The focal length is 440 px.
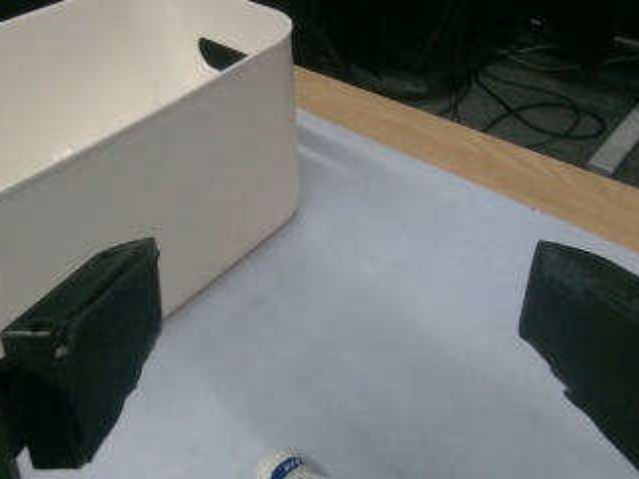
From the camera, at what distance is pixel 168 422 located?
24.6 centimetres

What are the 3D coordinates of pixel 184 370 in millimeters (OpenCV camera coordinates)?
(-84, 82, 267)

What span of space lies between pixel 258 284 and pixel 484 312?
15.2 centimetres

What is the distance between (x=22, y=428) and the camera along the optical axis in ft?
0.200

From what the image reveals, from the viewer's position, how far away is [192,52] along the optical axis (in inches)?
13.55

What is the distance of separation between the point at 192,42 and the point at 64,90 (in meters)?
0.105

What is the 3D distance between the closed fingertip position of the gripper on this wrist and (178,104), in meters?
0.132

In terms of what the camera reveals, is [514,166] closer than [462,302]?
No

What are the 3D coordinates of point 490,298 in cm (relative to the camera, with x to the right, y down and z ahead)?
(11.2, 3.9, 29.2)

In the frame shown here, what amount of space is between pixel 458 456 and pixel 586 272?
18.8 centimetres

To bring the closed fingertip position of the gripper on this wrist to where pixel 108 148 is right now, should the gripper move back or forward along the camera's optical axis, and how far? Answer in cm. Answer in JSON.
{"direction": "forward", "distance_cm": 7.2}

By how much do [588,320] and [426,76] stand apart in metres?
1.610

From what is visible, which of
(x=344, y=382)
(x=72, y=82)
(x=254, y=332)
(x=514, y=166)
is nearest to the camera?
(x=344, y=382)

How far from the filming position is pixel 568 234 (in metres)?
0.324

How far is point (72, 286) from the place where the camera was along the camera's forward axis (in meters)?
0.070

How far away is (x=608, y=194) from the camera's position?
37.8 centimetres

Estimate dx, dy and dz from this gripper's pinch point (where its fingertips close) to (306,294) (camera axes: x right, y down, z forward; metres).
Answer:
(-0.012, 0.032, 0.188)

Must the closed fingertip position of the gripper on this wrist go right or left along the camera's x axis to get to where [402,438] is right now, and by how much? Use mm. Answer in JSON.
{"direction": "right", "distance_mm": 42}

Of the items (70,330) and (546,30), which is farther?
(546,30)

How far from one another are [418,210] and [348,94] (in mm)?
219

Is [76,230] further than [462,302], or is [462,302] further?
[462,302]

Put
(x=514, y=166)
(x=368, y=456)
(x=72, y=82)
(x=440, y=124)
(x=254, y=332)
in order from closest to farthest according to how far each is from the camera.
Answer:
(x=368, y=456), (x=254, y=332), (x=72, y=82), (x=514, y=166), (x=440, y=124)

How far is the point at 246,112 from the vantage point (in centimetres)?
24.0

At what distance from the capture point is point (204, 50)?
0.338 meters

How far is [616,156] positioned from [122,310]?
149.7 cm

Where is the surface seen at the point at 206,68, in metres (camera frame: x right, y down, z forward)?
(-0.091, -0.138, 0.345)

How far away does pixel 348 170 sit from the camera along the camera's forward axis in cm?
38.4
